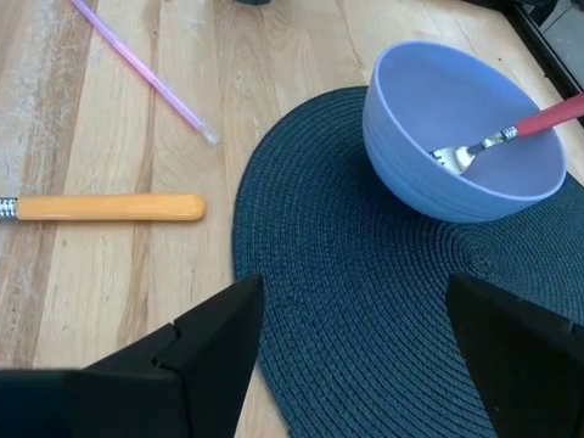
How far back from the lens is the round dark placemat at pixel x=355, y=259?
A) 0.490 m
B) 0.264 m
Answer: B) 0.264 m
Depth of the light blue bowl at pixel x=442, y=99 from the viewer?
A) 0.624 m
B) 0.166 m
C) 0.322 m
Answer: C) 0.322 m
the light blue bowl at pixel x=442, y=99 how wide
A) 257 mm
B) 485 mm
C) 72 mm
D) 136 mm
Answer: D) 136 mm
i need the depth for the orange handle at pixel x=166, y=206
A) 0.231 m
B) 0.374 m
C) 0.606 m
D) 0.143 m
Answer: A) 0.231 m
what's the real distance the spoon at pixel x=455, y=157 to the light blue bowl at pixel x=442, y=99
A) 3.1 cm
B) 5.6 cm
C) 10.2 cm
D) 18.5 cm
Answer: B) 5.6 cm
